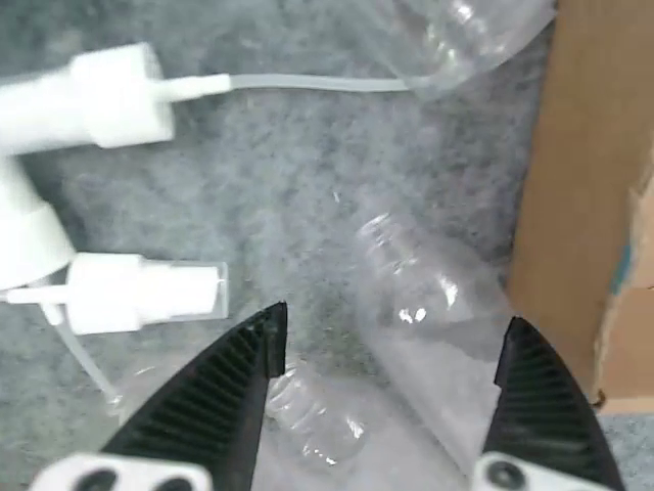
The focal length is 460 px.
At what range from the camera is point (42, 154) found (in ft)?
0.442

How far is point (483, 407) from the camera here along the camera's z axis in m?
0.187

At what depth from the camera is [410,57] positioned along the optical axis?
0.448 feet

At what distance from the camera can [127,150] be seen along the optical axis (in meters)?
0.137

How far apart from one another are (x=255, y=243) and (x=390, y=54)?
72mm

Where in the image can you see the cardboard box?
[582, 173]

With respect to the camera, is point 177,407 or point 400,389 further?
point 400,389

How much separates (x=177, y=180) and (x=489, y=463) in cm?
11.3

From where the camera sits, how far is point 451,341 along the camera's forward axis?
0.174 meters

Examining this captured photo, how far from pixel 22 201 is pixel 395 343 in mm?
128

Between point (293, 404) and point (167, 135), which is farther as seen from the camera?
point (293, 404)

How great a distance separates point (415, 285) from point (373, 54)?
78mm

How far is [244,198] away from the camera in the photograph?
0.146 m

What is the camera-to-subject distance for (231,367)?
0.107m

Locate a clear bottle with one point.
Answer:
[430, 306]

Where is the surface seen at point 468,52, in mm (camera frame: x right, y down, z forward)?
(39, -57, 137)

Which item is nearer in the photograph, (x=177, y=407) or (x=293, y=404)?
(x=177, y=407)

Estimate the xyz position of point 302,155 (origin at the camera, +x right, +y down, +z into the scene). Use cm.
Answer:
(-1.0, -2.8, 14.3)

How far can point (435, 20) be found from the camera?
13.3cm
